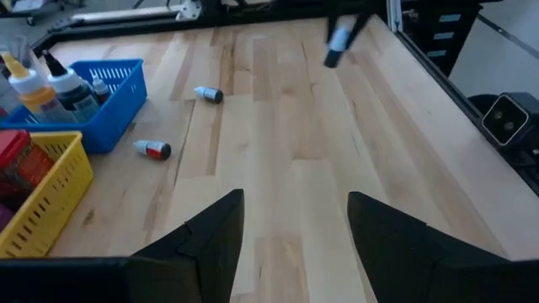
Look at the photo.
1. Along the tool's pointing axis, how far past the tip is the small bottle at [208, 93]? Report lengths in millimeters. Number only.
306
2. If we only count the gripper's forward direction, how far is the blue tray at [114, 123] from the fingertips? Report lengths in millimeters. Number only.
240
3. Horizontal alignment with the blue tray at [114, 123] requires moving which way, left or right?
left
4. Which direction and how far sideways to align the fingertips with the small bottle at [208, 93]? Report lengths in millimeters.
left 103
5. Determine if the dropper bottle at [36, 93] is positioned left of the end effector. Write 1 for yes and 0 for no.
1
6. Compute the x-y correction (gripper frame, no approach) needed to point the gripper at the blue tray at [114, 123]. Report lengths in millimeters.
left 211, then down 25
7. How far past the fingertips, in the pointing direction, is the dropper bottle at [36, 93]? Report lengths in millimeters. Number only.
210
